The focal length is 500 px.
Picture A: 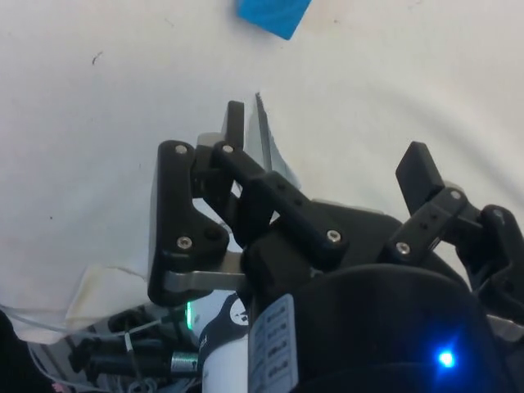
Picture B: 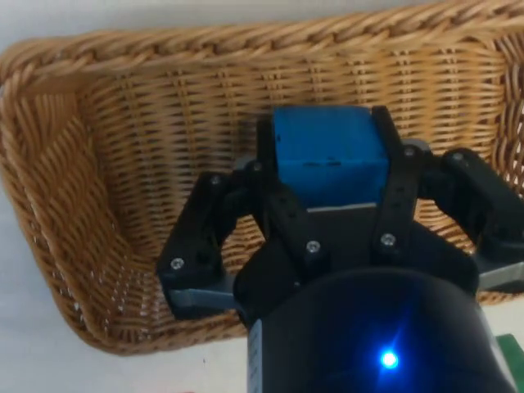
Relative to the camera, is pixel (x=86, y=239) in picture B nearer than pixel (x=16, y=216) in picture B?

no

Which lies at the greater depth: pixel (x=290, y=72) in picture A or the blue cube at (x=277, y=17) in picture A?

pixel (x=290, y=72) in picture A

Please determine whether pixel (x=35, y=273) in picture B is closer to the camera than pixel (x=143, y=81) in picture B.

no

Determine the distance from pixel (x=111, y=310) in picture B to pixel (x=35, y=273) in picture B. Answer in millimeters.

78

